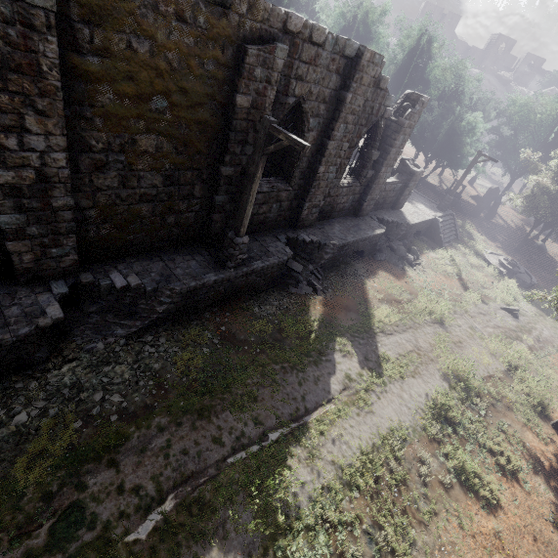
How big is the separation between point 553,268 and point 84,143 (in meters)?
37.5

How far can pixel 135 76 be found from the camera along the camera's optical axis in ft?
22.3

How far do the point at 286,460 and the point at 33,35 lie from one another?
9635 mm

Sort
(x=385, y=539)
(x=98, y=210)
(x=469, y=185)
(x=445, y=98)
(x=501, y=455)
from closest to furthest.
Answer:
1. (x=385, y=539)
2. (x=98, y=210)
3. (x=501, y=455)
4. (x=445, y=98)
5. (x=469, y=185)

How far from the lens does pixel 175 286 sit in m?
9.09

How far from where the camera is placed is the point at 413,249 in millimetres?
19679

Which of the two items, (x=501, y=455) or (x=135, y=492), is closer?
(x=135, y=492)

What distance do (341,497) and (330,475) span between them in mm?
504

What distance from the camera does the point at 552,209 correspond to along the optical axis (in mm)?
24822

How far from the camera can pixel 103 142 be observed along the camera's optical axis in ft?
23.6

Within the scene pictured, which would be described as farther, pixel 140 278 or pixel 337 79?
pixel 337 79

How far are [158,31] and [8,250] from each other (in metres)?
5.69

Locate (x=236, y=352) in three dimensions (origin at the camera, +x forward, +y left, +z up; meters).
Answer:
(9.65, 1.29, -2.26)

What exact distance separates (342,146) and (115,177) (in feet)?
28.3

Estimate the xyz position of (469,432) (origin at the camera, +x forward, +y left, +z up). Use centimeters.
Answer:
(1016, -629, -506)

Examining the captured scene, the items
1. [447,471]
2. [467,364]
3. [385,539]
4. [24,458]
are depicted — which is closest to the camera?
[24,458]

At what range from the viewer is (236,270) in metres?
10.6

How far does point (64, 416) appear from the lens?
6.79 metres

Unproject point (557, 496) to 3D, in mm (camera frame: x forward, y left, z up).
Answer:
(9413, -8576, -6711)

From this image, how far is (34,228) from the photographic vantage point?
7062 mm

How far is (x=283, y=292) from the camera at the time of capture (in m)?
12.8

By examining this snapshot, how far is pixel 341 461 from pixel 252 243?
26.1 ft

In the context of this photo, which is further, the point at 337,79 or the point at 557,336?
the point at 557,336
